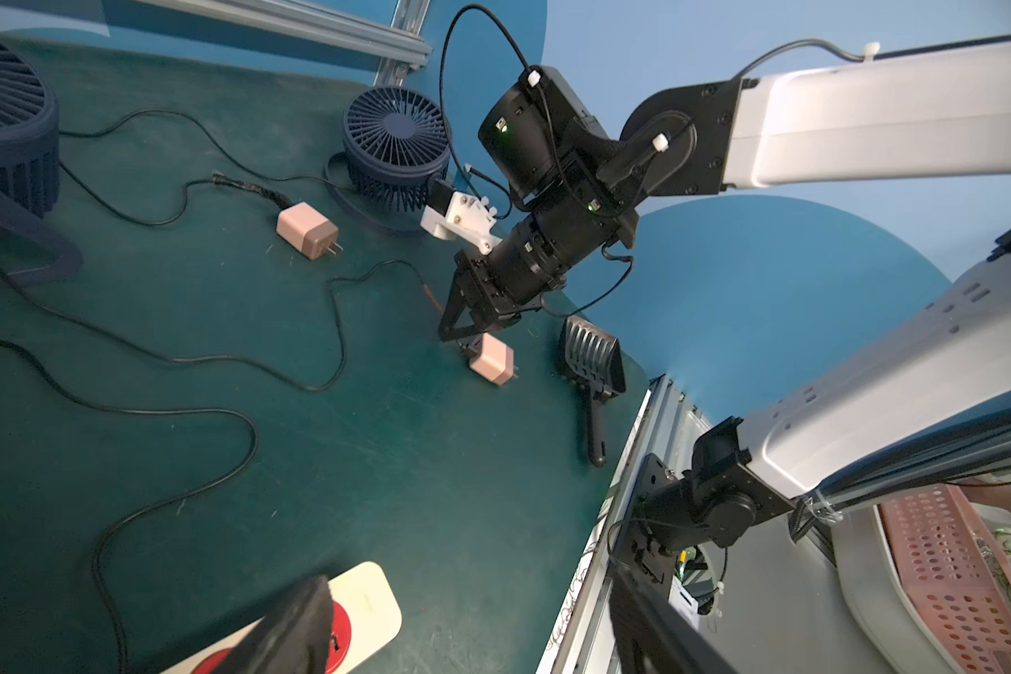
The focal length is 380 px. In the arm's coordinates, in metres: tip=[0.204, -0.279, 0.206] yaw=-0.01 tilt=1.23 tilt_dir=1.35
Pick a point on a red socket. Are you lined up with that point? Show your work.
Red socket: pixel (343, 632)
Going straight down, the gripper lands at: (303, 646)
Offset right in the picture ≈ 0.014 m
Offset up in the picture ≈ 0.004 m
Picture right, in the arm's axes = (cos(yaw), sin(yaw)) = (cos(-0.01), sin(-0.01)) = (1.000, -0.010)
Picture up, in the arm's axes = (-sin(yaw), cos(yaw)) = (0.010, 1.000)
Move = offset right × picture right + offset up × picture up = 0.014 × (1.000, -0.010) + 0.004 × (0.010, 1.000) = (0.014, 0.004) m
Goal = tip + move = (0.204, -0.279) + (0.014, 0.004) = (0.218, -0.275) m
Distance to move = √(0.014² + 0.004²) = 0.015 m
Lined up (within 0.02 m)? 0.015 < 0.02, so yes
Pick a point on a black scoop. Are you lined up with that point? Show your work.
Black scoop: pixel (590, 353)
Going straight down, the gripper lands at: (303, 646)
Offset right in the picture ≈ 0.275 m
Offset up in the picture ≈ 0.304 m
Picture right, in the arm's axes = (cos(yaw), sin(yaw)) = (cos(-0.01), sin(-0.01)) = (1.000, -0.010)
Picture up, in the arm's axes = (-sin(yaw), cos(yaw)) = (0.010, 1.000)
Move = offset right × picture right + offset up × picture up = 0.275 × (1.000, -0.010) + 0.304 × (0.010, 1.000) = (0.278, 0.301) m
Goal = tip + move = (0.204, -0.279) + (0.278, 0.301) = (0.482, 0.022) m
Distance to move = √(0.278² + 0.301²) = 0.410 m
Lined up (within 0.02 m)? 0.410 ≥ 0.02, so no
